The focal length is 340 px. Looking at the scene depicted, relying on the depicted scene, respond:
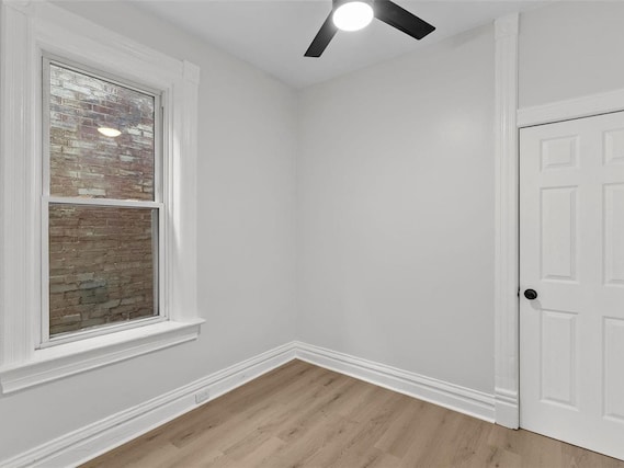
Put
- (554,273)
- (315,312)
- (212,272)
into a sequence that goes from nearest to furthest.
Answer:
(554,273), (212,272), (315,312)

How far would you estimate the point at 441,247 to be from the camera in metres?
2.56

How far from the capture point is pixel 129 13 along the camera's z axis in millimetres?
2056

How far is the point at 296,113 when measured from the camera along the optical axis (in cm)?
341

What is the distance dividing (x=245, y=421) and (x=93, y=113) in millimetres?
2196

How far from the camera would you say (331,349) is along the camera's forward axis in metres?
3.16

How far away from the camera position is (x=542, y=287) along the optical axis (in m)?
2.20

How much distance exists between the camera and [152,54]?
7.09ft

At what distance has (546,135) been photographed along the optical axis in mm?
2165

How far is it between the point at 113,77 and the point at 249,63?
1.17 meters

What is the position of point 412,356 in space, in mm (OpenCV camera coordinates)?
(791, 967, 2697)

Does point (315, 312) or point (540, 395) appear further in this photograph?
point (315, 312)

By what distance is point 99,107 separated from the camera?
203cm

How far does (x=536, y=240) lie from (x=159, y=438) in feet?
8.74

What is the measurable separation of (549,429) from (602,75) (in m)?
2.14

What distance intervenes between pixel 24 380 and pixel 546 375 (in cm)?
296

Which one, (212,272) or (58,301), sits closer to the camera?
(58,301)

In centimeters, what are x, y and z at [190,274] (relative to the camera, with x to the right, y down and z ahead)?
(-88, 29, 240)

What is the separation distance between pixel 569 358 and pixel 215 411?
2.32 m

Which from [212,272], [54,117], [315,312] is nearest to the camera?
[54,117]

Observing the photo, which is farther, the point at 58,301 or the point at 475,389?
the point at 475,389

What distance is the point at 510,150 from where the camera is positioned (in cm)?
226

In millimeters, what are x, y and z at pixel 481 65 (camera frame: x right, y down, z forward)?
(1171, -1167, 2387)
